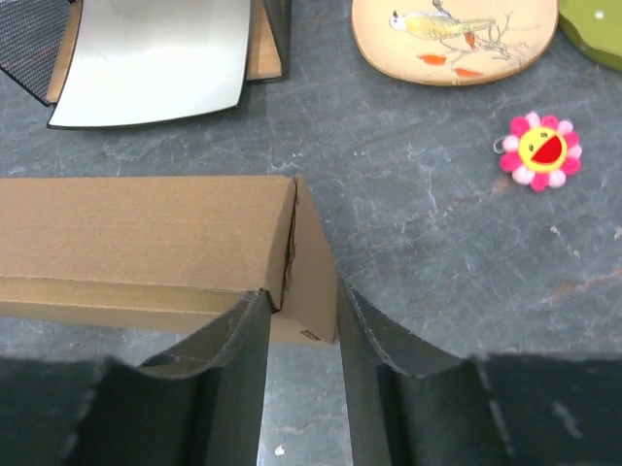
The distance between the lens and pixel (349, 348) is 117mm.
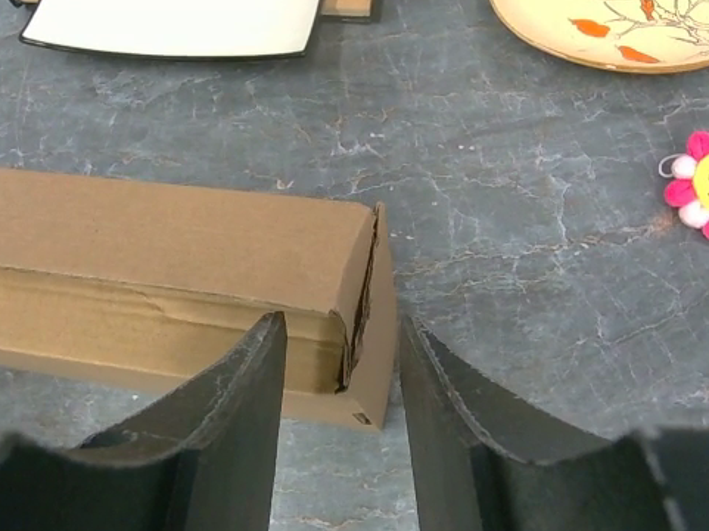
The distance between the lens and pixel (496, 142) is 385mm.
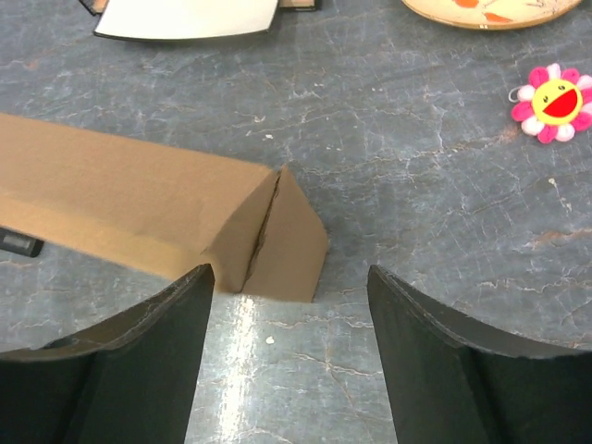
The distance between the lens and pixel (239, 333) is 336mm.
